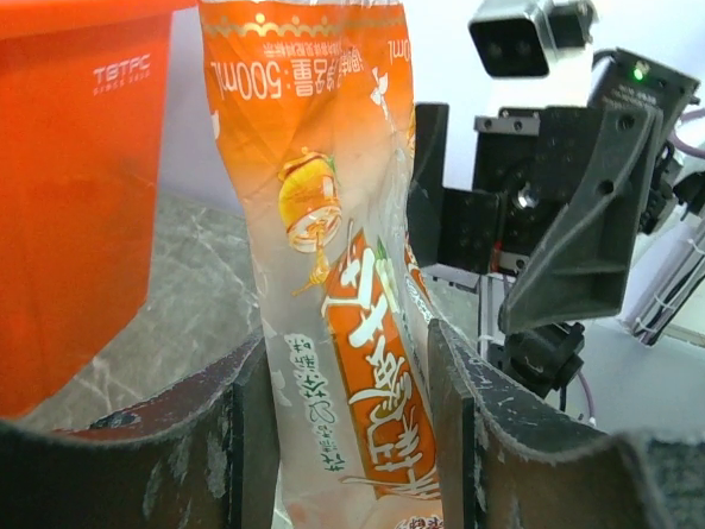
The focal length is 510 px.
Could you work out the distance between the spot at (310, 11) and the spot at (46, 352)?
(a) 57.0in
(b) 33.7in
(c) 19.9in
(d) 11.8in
(c) 19.9in
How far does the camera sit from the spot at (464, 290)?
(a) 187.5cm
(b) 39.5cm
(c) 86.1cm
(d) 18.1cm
(c) 86.1cm
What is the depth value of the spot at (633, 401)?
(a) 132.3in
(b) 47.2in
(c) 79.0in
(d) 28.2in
(d) 28.2in
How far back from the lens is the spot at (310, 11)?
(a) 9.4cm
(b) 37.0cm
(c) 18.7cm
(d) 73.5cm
(a) 9.4cm
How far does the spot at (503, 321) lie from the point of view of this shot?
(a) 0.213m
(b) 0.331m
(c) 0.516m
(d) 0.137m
(a) 0.213m
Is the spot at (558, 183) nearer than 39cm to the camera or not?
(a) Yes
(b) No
(a) Yes
